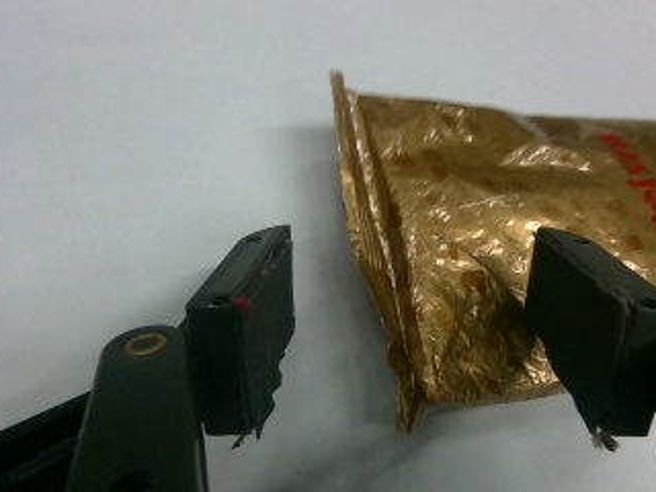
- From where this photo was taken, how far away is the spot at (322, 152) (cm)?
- Roughly 14.7 centimetres.
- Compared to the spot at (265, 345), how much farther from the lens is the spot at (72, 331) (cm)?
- Roughly 2.7 centimetres.
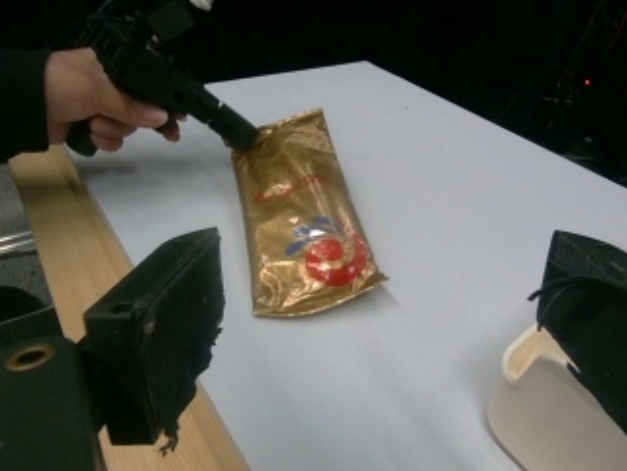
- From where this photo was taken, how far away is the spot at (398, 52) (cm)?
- Roughly 159.3 centimetres.
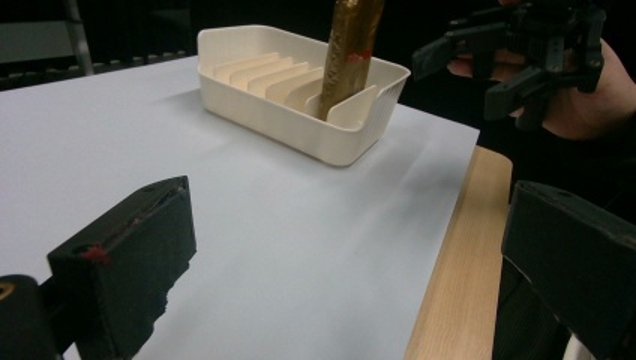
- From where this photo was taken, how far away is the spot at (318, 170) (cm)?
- Roughly 34.7 centimetres.
